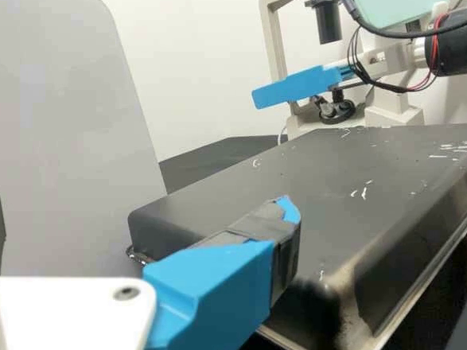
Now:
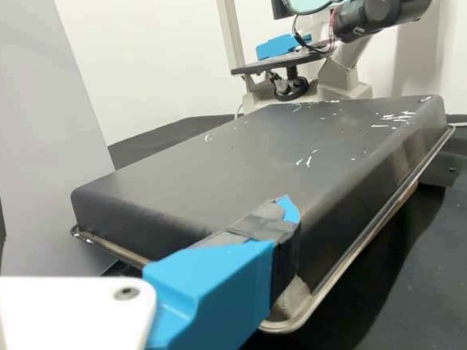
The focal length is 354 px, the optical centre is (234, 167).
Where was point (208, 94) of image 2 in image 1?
[250, 115]
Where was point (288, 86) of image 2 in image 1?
[334, 109]
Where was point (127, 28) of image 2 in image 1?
[176, 53]
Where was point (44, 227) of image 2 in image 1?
[103, 247]
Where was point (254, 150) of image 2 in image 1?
[304, 178]
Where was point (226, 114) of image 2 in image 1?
[269, 134]
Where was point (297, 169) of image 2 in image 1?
[351, 202]
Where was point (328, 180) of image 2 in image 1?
[387, 215]
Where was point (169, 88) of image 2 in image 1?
[213, 109]
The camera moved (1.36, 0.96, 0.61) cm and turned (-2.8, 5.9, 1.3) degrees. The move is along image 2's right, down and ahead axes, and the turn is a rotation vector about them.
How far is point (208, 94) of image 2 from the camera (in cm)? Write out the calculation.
Match in image 1: (250, 115)
Lens distortion: small
Without the rotation = (250, 115) rotated by (2.8, -5.9, -1.3) degrees = (212, 97)
Parallax in x = 212 - 208 = 4 px, too small to triangulate
Depth ≈ 114.9 cm
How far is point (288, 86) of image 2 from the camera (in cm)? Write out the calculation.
Match in image 1: (334, 109)
Lens distortion: small
Without the rotation = (334, 109) rotated by (2.8, -5.9, -1.3) degrees = (295, 91)
Parallax in x = 295 - 288 = 7 px, too small to triangulate
Depth ≈ 71.7 cm
